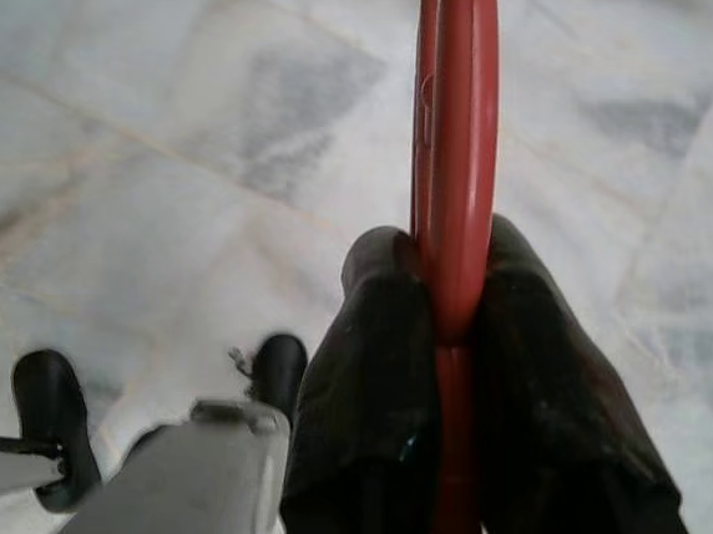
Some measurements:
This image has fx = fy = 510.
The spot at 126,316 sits 642 millimeters from the camera.
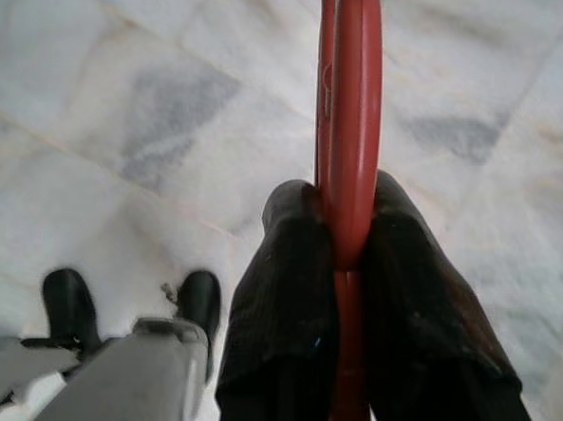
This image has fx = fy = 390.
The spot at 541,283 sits 710 millimeters from the camera.
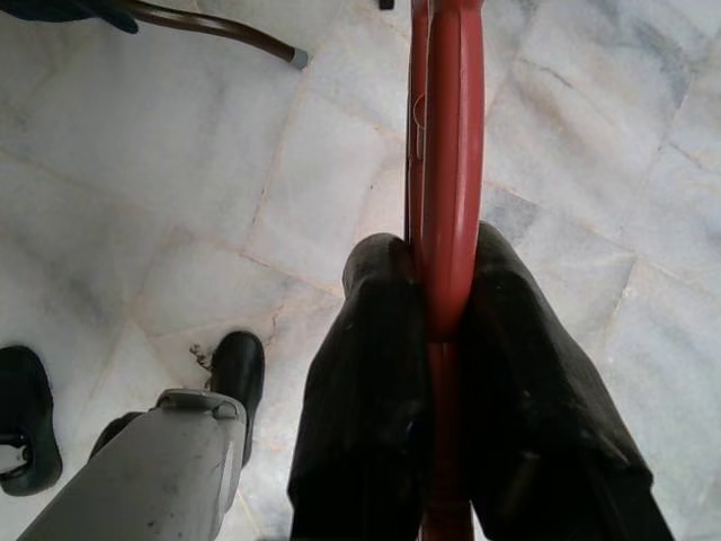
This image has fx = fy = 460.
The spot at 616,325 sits 726 millimeters from the camera.
